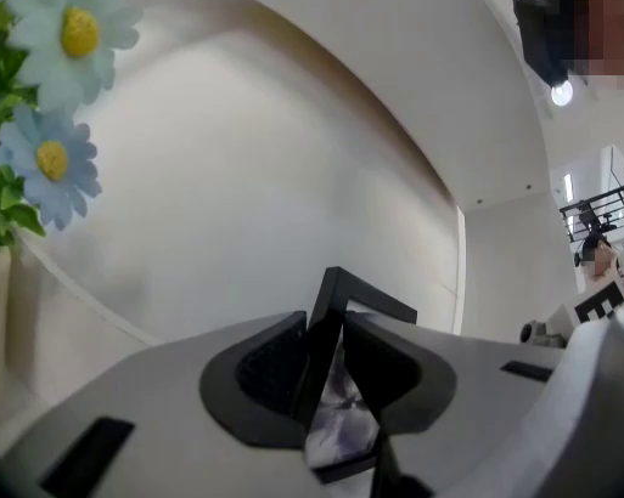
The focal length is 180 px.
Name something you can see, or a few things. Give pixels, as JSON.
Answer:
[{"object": "flowers", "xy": [45, 47]}]

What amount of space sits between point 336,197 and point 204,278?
177mm

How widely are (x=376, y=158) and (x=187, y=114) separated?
295 mm

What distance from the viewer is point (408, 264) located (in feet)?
0.924

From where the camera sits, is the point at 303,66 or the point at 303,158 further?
the point at 303,66

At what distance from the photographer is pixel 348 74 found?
1.033 feet

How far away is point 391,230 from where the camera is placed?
27.4cm

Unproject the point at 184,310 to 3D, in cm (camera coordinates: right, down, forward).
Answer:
(-10.5, 5.3, 13.4)

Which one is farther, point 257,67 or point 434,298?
point 434,298

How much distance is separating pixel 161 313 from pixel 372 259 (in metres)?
0.240

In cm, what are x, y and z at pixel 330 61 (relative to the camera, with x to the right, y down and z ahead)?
(3.7, -44.0, 29.9)

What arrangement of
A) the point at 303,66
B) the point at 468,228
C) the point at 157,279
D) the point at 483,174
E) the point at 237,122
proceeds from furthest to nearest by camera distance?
the point at 468,228, the point at 483,174, the point at 303,66, the point at 237,122, the point at 157,279

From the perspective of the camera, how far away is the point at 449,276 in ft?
1.154

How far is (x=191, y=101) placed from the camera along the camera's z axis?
154 millimetres

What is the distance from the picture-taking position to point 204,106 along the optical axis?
0.530 ft

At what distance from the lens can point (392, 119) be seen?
13.80 inches

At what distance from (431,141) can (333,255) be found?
0.333m

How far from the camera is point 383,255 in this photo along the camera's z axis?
0.256m
